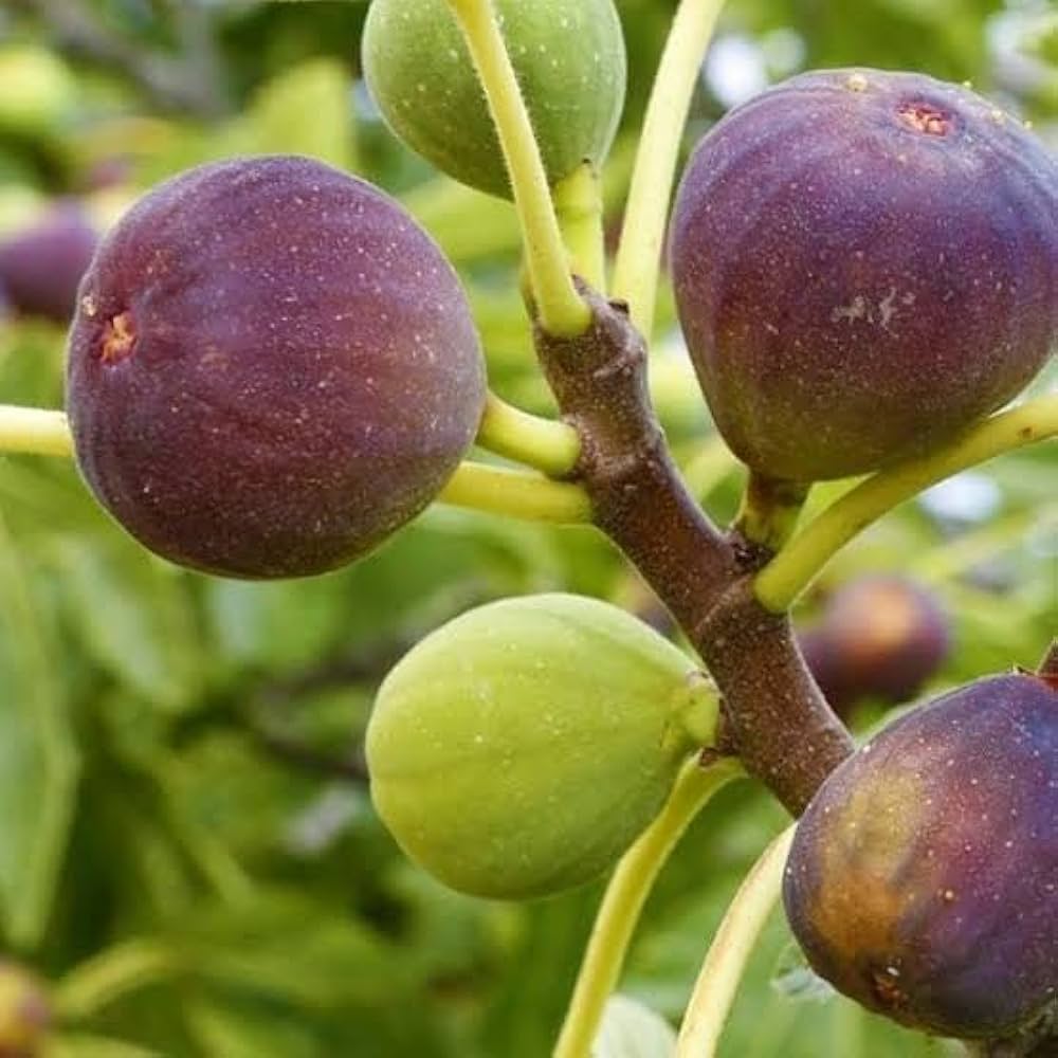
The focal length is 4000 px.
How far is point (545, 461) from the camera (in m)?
0.458
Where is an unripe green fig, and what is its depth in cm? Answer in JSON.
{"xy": [532, 744], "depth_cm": 48.6}
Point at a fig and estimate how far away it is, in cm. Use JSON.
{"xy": [270, 368], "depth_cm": 42.8}
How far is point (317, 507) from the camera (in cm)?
43.3
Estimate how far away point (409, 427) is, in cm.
43.5
